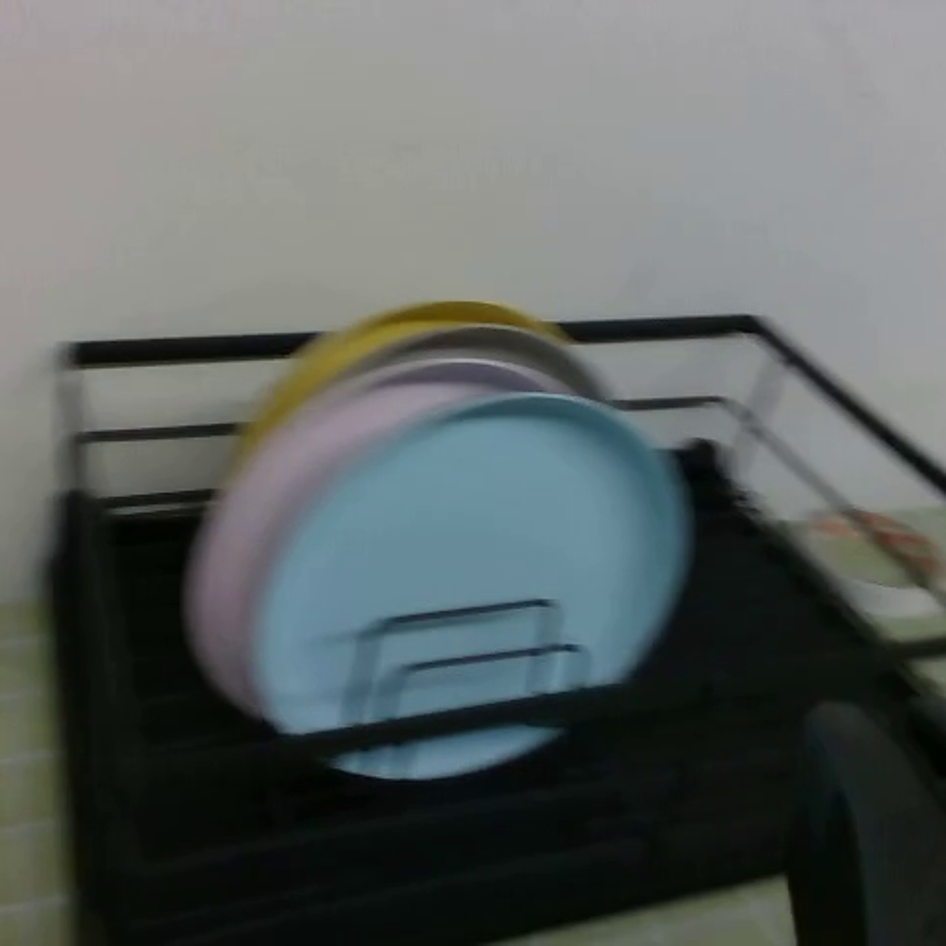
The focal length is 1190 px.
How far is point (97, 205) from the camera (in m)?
0.557
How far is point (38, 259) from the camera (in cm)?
56.3
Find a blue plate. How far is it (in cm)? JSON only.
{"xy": [525, 503], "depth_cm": 52.8}
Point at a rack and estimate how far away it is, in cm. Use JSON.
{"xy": [219, 836], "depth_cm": 50.6}
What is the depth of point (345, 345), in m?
0.522
